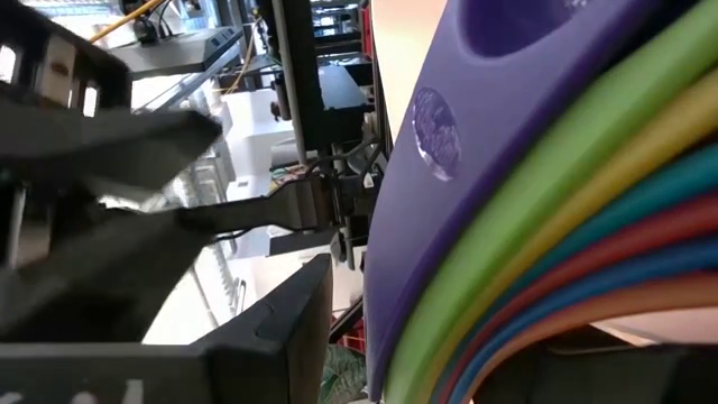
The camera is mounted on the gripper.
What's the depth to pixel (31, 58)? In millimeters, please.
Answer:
about 142 millimeters
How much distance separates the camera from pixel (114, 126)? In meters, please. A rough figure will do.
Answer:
about 0.10 meters
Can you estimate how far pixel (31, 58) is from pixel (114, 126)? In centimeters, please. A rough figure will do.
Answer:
about 8 centimeters
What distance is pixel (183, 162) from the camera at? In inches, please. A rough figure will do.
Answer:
about 5 inches
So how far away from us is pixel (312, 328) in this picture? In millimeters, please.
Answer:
about 78 millimeters
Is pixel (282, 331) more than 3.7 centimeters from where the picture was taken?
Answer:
yes
